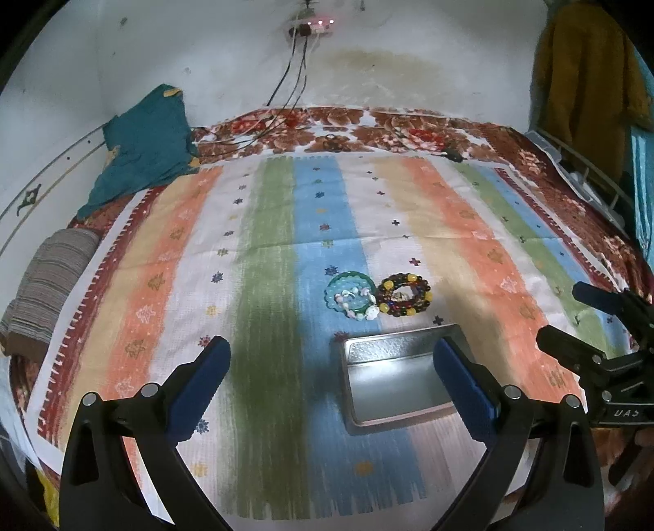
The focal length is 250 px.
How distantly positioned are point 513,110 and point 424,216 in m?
1.07

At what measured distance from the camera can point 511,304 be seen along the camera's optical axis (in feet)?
1.17

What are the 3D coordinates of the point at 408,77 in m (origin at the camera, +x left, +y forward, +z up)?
(-0.323, 0.786, 0.801)

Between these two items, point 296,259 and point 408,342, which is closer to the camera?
point 408,342

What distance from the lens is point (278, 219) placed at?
0.49 meters

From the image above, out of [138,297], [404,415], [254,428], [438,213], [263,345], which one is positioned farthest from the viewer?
[438,213]

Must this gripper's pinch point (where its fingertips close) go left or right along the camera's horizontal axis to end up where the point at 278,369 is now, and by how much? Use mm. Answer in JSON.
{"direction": "left", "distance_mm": 64}

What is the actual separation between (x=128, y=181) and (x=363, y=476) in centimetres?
93.3

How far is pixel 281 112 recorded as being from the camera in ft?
2.83

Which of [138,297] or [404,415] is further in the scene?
[138,297]

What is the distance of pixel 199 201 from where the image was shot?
54.1 cm

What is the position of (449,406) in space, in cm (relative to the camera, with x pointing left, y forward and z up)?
(-11.2, 19.6, -13.1)

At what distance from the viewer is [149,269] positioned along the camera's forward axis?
0.39 m

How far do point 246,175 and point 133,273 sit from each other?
0.39 meters

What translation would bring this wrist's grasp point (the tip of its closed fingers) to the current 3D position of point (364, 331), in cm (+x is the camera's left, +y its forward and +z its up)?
(-4.5, 20.3, -4.9)

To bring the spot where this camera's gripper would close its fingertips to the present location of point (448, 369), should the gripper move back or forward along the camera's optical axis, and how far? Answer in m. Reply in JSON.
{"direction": "back", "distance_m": 0.039}

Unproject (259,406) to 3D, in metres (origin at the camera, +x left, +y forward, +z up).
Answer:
(0.083, 0.252, -0.158)

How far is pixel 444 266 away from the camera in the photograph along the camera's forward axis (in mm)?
409

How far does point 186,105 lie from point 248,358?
1070mm

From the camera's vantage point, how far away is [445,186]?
2.015 ft

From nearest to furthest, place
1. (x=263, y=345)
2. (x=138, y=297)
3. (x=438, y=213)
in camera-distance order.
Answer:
(x=263, y=345) < (x=138, y=297) < (x=438, y=213)

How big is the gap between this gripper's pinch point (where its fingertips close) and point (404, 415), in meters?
0.13

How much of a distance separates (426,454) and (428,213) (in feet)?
1.52

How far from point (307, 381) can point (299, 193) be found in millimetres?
420

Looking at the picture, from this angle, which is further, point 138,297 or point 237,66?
point 237,66

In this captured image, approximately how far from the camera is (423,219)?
500mm

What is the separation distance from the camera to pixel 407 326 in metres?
0.34
